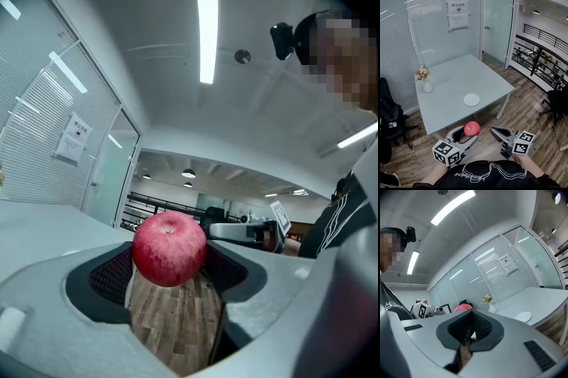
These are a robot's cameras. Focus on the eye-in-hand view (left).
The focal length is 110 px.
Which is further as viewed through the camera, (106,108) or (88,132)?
(106,108)

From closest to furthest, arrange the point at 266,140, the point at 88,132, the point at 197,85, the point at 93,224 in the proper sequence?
the point at 93,224 < the point at 88,132 < the point at 197,85 < the point at 266,140

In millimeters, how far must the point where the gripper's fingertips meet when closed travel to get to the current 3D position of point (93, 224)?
1022

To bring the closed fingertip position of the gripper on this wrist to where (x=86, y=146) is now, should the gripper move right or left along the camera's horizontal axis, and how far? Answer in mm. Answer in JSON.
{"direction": "left", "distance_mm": 1228}

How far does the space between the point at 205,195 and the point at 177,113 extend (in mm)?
3962

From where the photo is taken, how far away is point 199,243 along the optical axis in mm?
85

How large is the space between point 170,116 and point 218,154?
5.088ft

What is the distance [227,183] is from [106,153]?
5345 mm

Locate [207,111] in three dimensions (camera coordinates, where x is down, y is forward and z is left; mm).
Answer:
(-1975, 2541, -513)

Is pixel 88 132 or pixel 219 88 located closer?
pixel 88 132

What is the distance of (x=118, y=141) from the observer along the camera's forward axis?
1.67 m

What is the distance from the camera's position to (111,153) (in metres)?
1.56

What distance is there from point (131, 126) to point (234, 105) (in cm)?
249.5

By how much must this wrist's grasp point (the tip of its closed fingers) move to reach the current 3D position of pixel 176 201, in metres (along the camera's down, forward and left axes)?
(0.535, 5.166, 0.604)

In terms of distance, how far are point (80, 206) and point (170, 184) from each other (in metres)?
4.39

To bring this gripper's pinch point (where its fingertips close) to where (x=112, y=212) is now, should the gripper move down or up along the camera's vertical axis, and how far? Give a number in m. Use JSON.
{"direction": "down", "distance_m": 0.440}

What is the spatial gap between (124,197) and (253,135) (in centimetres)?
343.1

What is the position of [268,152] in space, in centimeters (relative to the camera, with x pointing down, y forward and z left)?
(-88.5, 245.4, -198.6)

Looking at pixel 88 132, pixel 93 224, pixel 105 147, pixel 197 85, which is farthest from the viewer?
pixel 197 85

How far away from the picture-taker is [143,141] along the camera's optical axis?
7.837ft

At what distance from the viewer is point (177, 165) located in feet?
17.73

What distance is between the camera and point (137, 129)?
2038 millimetres

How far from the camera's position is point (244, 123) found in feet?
8.28

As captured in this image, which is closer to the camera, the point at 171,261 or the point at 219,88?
the point at 171,261

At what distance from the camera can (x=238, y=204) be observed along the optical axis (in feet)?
18.56

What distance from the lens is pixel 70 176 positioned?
0.85 meters

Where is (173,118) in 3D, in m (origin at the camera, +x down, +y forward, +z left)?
(-1.809, 2.512, 0.342)
